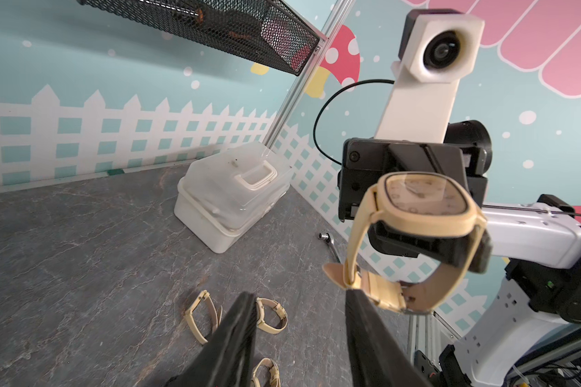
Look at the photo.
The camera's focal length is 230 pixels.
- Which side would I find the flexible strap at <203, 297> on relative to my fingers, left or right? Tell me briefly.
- To reach the flexible strap at <203, 297>, the hand has to go left.
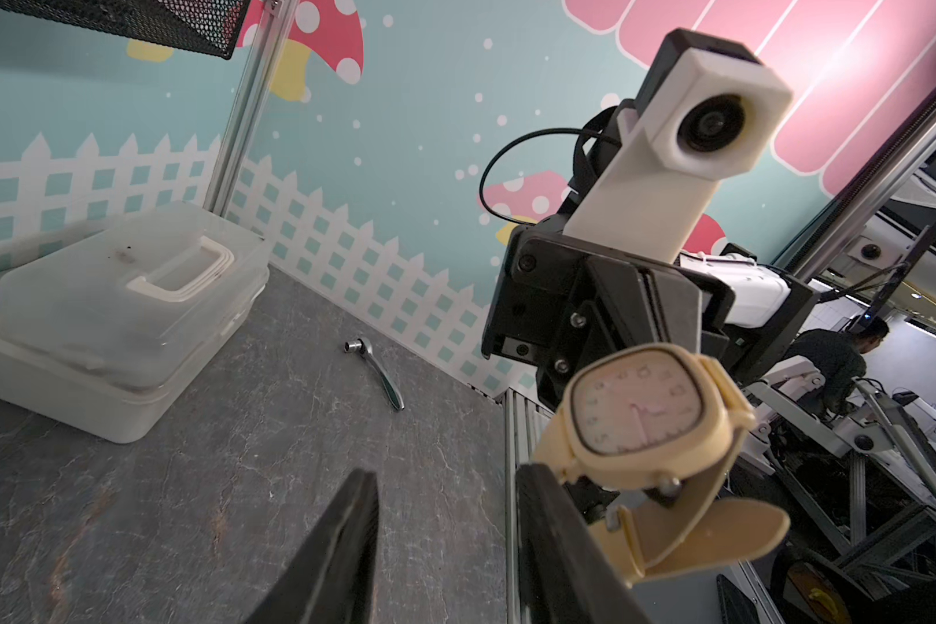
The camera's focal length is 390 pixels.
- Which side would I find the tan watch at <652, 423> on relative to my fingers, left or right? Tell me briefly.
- To reach the tan watch at <652, 423>, the hand has to go right.
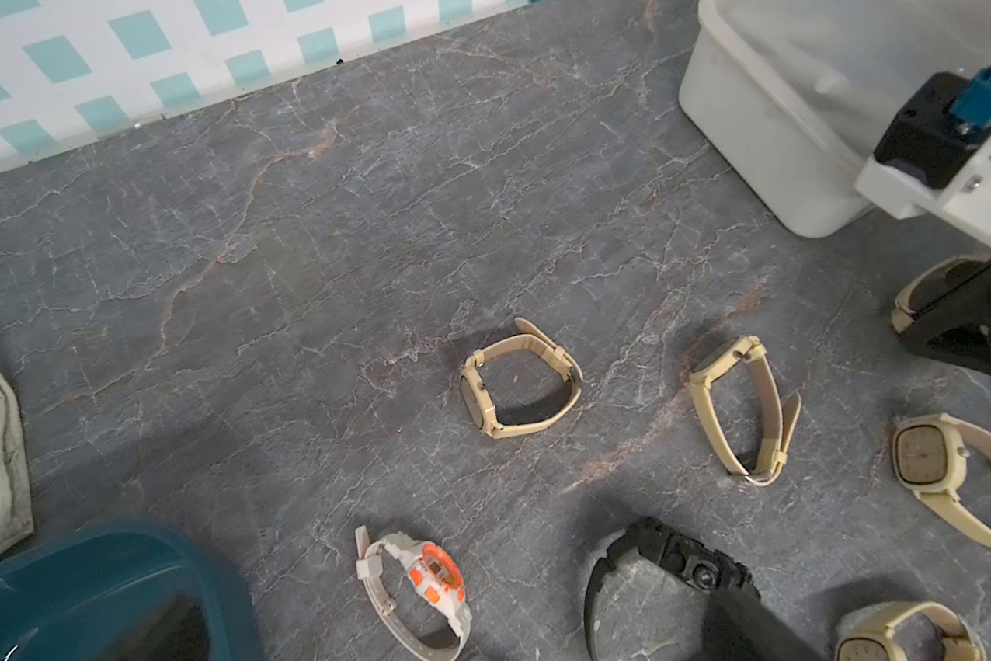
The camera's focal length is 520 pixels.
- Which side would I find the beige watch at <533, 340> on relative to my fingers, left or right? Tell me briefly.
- To reach the beige watch at <533, 340>, the hand has to go right.
